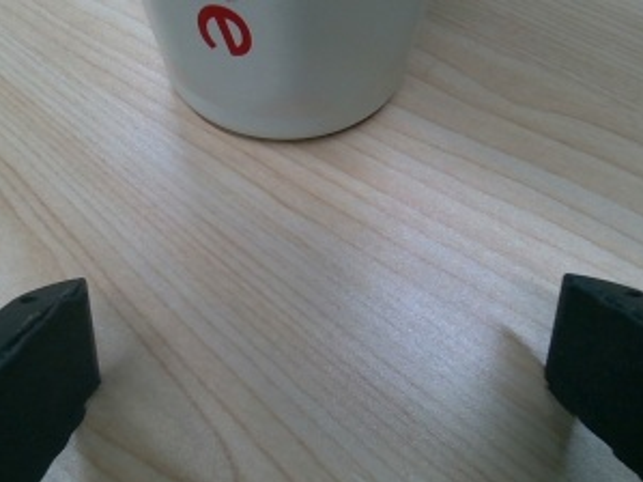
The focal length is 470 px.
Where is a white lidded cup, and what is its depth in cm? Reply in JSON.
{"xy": [289, 59], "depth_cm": 9.5}
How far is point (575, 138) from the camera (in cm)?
12.1
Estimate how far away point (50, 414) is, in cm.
6.7
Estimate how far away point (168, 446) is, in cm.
8.7
